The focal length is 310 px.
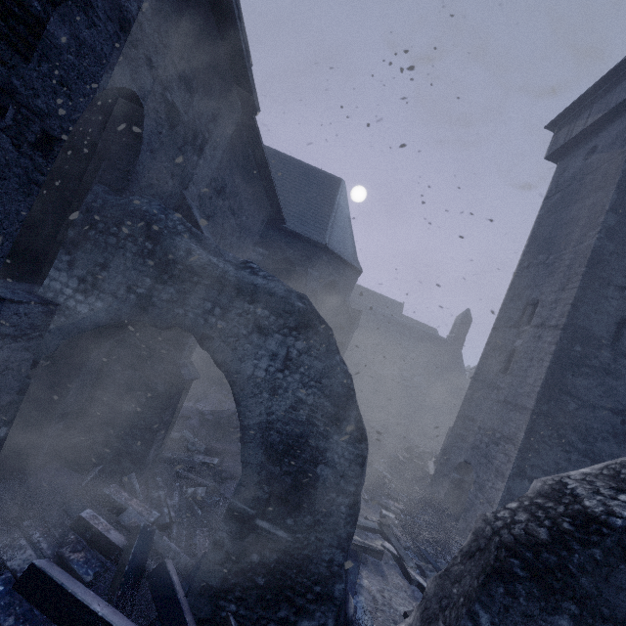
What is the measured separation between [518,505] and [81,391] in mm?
6052

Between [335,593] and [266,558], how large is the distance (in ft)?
2.66

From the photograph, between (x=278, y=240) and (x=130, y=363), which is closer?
(x=130, y=363)

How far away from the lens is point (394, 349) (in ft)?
101

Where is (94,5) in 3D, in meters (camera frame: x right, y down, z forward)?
(-2.01, -2.84, 2.88)

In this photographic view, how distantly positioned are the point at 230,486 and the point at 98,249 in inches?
192

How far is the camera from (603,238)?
27.9 ft

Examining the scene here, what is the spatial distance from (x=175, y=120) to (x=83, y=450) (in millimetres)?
5397

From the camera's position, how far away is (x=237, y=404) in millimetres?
3617

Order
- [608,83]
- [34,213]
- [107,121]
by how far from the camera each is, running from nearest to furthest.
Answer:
[34,213] < [107,121] < [608,83]

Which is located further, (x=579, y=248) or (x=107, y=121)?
(x=579, y=248)

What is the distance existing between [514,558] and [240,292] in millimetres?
3518

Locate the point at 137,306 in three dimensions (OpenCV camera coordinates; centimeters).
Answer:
(-216, -8, 385)

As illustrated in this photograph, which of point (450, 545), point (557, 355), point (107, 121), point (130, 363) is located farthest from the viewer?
point (557, 355)

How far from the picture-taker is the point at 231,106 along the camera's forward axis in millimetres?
5773

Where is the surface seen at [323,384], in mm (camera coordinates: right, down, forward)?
(117, 816, 3551)

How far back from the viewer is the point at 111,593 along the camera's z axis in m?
3.22

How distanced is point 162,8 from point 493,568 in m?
6.40

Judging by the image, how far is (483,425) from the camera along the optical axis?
9.70 m

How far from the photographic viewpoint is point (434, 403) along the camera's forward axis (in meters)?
28.0

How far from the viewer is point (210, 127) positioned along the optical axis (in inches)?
214

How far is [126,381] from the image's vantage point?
524 centimetres

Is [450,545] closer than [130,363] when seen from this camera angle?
No
